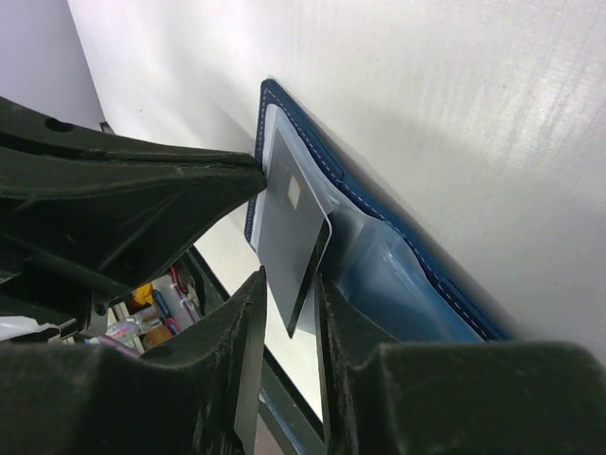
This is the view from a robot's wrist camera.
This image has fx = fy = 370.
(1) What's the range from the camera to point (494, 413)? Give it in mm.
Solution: Depth: 30 millimeters.
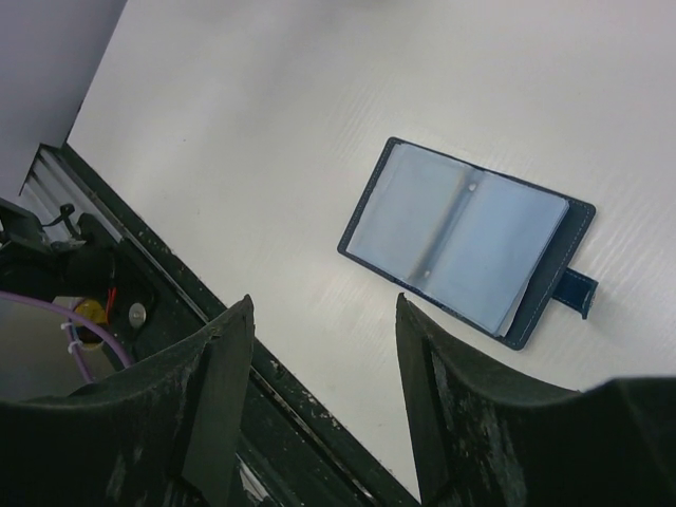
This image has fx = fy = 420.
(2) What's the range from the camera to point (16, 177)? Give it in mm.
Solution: Depth: 642 millimeters.
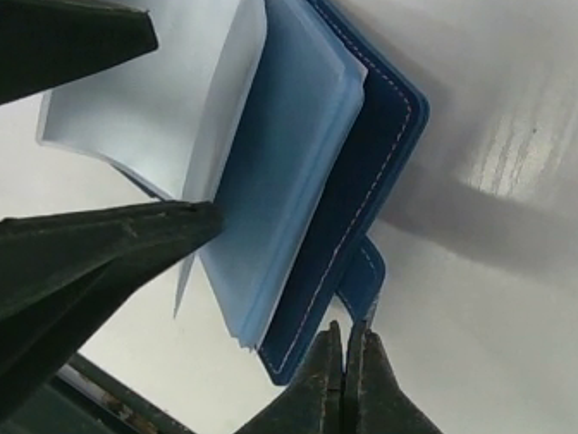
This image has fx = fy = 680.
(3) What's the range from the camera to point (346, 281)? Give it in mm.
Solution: Depth: 189 millimeters.
